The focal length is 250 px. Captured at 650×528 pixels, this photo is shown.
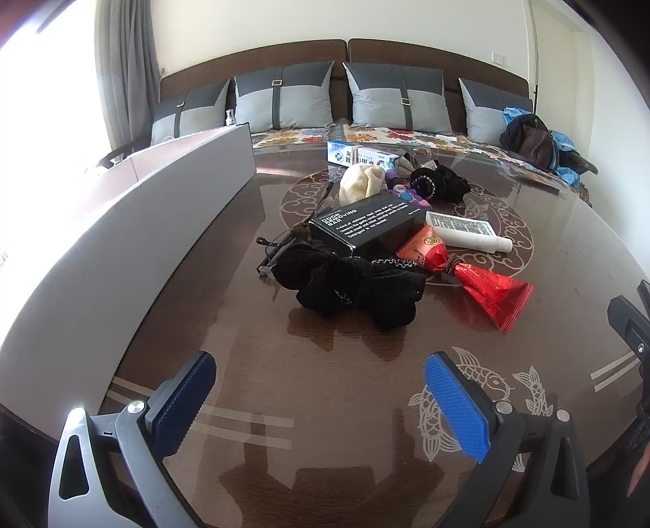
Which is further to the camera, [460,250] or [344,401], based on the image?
[460,250]

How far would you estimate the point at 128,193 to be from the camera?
154 mm

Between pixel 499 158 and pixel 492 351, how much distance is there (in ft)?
3.783

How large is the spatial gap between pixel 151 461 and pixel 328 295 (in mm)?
139

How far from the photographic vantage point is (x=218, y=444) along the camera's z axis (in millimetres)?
116

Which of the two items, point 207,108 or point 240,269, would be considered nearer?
point 240,269

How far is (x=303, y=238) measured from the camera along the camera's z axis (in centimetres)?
24.2

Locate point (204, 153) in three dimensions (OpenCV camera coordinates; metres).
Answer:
(-0.140, -0.158, 0.256)

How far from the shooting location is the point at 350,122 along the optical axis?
116.7 centimetres

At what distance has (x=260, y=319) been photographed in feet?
0.607

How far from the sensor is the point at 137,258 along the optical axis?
0.573 feet

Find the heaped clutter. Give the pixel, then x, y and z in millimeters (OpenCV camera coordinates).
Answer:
[366,244], at (37, -29, 191)

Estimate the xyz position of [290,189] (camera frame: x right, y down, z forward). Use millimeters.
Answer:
(-42, -139, 357)

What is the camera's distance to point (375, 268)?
164 millimetres

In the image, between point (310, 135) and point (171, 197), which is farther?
point (310, 135)

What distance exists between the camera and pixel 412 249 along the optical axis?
21.4 centimetres

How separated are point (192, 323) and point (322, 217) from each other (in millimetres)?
145

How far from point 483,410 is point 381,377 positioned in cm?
8.8
